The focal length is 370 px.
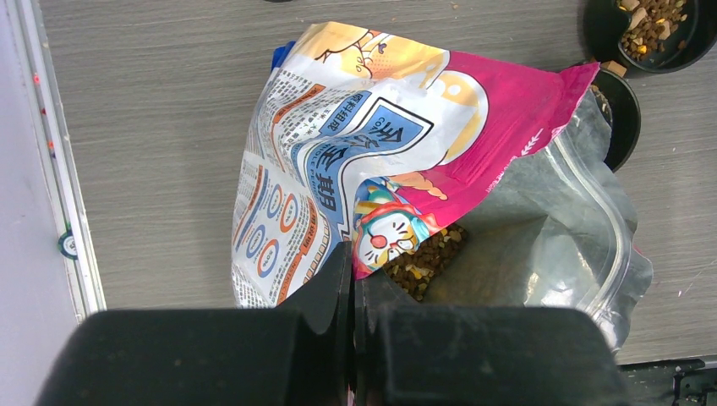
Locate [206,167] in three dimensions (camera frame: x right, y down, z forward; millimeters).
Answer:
(-179, -43, 430)

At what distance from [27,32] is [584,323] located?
57.6 cm

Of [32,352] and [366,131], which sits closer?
[366,131]

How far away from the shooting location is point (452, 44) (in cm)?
42.2

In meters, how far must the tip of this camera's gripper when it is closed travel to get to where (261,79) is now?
0.331

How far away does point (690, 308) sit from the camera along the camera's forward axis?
19.32 inches

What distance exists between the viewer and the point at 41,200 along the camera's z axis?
1.496ft

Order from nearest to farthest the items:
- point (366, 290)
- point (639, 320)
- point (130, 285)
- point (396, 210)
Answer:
point (366, 290) < point (396, 210) < point (130, 285) < point (639, 320)

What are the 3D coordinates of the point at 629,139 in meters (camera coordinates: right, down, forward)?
(0.300, -0.071, 0.401)

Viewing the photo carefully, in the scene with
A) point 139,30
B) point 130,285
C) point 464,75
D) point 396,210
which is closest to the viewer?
point 396,210

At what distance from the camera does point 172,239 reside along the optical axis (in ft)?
1.451

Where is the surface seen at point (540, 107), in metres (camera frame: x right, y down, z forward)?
(0.071, -0.037, 0.141)

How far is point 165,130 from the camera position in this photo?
0.422m

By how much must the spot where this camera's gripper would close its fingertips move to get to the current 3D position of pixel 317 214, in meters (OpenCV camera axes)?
(-0.014, -0.014, 0.007)

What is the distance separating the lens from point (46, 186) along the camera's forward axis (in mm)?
463

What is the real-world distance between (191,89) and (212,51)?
49 mm

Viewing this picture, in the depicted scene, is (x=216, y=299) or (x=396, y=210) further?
(x=216, y=299)

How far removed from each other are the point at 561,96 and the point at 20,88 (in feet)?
1.882

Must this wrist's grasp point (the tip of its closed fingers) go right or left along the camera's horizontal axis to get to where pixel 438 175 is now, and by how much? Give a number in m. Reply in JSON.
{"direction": "right", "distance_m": 0.033}

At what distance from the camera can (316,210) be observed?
157 mm

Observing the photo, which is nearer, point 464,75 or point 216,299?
point 464,75

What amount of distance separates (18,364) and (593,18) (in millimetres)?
762

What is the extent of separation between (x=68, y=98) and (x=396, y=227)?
46.6cm

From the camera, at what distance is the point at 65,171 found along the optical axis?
428mm

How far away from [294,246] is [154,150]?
0.339 metres

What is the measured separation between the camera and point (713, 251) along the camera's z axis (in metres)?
0.479

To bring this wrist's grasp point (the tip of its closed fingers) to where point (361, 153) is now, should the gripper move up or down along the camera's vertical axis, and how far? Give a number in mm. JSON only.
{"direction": "up", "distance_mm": 38}
